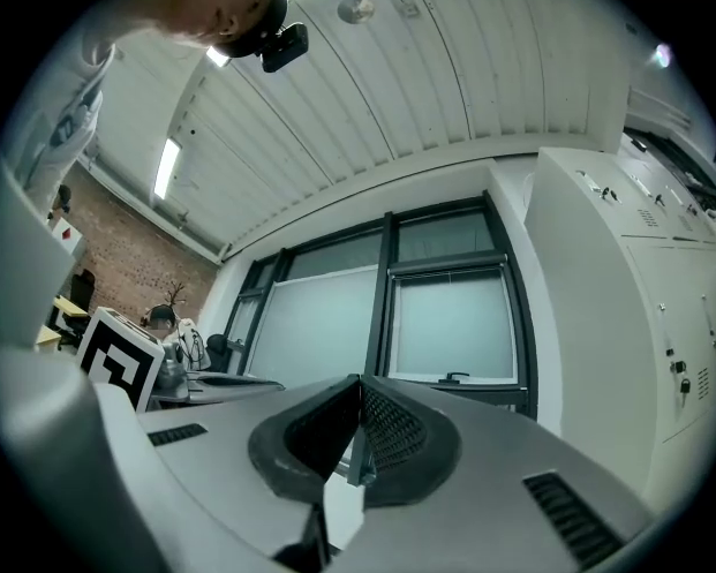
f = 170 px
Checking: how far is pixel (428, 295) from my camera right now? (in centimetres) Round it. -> Around 117 centimetres.
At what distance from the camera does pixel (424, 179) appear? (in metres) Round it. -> Around 1.28 metres.
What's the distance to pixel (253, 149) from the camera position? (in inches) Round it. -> Around 55 inches.
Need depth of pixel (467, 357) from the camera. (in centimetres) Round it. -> Around 86 centimetres.
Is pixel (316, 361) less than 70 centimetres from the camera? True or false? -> False.
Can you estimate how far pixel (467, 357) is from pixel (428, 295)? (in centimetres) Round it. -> Around 48 centimetres.
